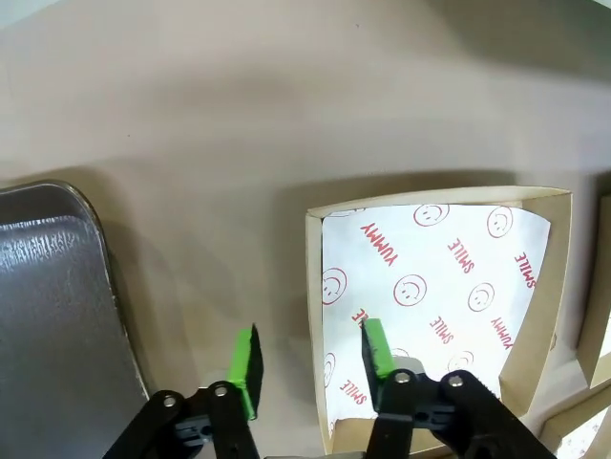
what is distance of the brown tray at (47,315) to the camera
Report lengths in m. 0.160 metres
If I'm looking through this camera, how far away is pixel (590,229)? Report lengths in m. 0.169 metres
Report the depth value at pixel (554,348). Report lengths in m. 0.189 metres
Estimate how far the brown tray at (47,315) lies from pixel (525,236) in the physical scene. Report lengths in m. 0.277 metres
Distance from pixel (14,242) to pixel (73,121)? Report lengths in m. 0.081 metres
